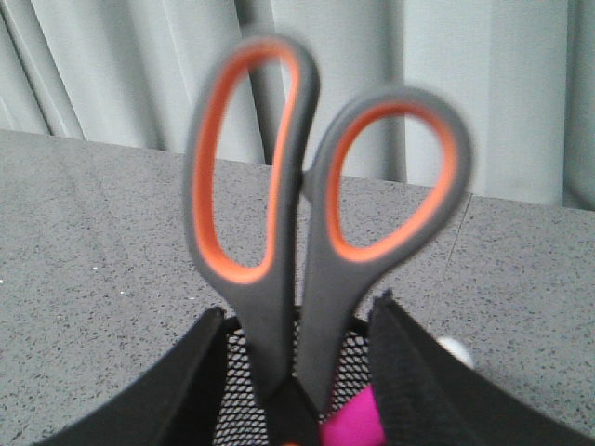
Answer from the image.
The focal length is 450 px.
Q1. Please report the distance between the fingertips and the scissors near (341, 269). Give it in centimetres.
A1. 2.4

